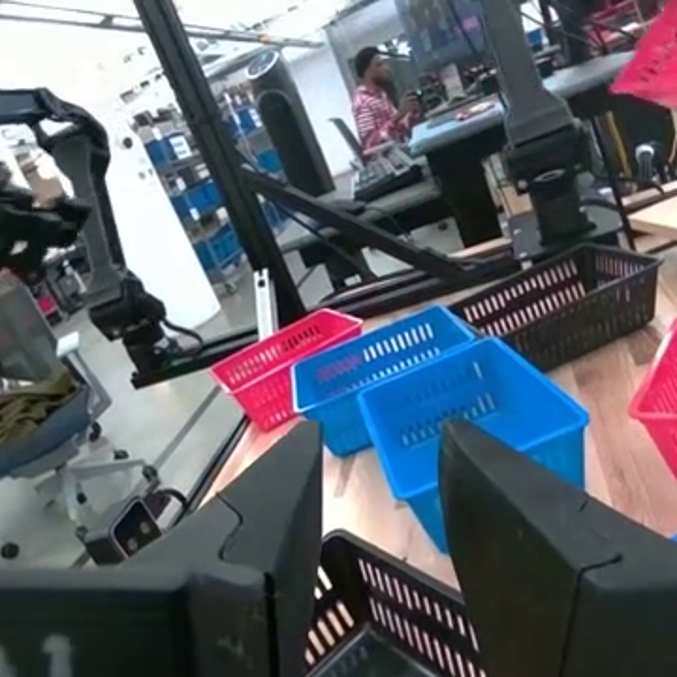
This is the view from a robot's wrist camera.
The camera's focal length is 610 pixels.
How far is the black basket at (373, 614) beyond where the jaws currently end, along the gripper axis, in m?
0.160
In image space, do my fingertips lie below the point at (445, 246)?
yes
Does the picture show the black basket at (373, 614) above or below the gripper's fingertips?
below
